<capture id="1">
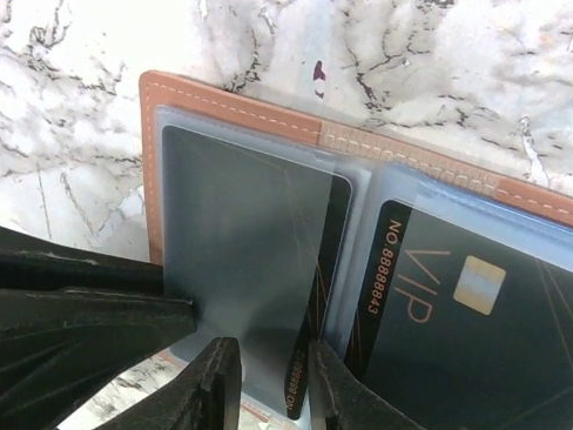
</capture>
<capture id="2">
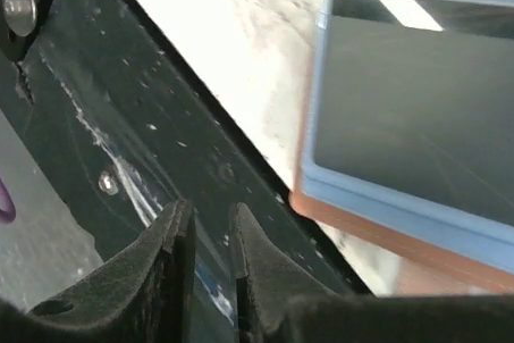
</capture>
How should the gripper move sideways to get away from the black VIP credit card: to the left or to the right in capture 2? left
